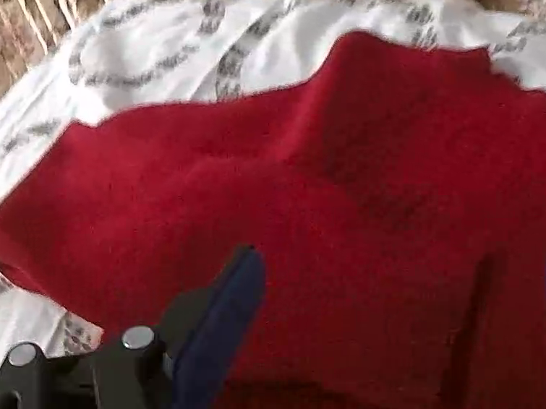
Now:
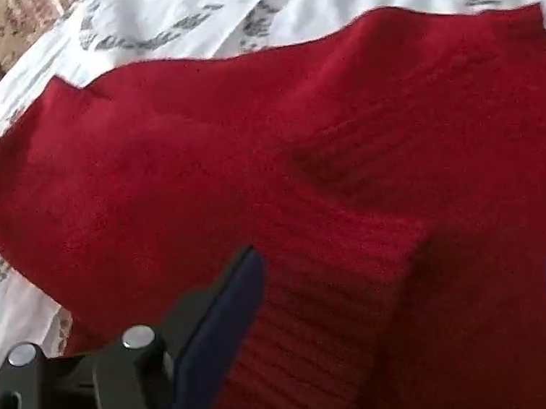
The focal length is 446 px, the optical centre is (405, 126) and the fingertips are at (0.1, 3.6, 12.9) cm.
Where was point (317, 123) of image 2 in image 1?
[299, 154]
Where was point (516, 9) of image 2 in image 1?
[461, 50]
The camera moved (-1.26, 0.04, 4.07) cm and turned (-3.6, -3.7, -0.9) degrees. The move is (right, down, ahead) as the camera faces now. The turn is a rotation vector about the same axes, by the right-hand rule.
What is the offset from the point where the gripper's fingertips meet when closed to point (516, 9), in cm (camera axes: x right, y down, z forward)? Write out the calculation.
Match in image 1: (461, 50)
Lens distortion: too large to triangulate
Depth ≈ 21.2 cm
Right of the camera ≈ 5.6 cm
Down from the camera ≈ -5.9 cm
From the fingertips = (right, down, depth) − fingertips = (5.6, -5.9, 21.2) − (0.1, 3.6, 12.9) = (5.5, -9.5, 8.3) cm
If I closed now, would that point be between the fingertips? no
